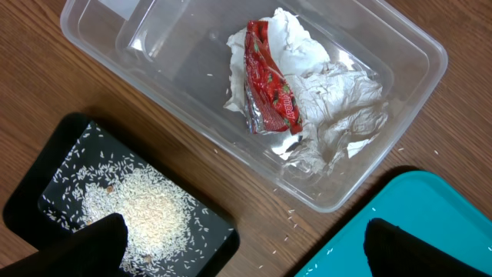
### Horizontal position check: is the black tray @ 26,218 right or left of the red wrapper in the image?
Left.

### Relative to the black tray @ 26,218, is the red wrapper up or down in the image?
Up.

